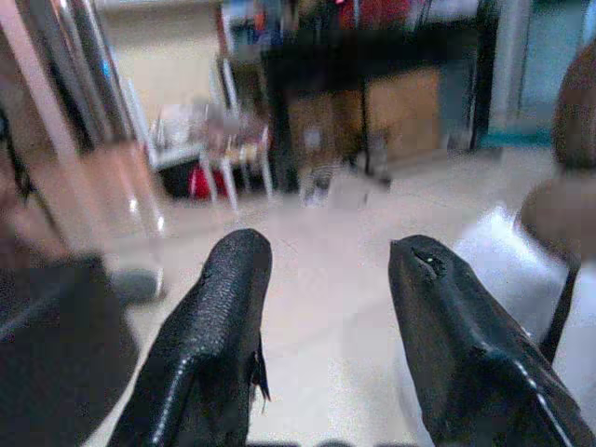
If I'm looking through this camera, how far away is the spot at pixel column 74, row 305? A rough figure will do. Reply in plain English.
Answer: The distance between the lens and the spot at pixel column 74, row 305 is 83 cm.
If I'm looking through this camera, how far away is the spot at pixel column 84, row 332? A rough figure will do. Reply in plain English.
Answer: The distance between the lens and the spot at pixel column 84, row 332 is 85 cm.
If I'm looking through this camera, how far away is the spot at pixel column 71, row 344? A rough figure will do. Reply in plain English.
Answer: The distance between the lens and the spot at pixel column 71, row 344 is 82 cm.
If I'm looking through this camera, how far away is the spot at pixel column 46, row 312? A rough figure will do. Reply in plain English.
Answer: The distance between the lens and the spot at pixel column 46, row 312 is 78 cm.
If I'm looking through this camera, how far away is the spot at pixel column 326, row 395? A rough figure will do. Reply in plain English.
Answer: The distance between the lens and the spot at pixel column 326, row 395 is 83 cm.
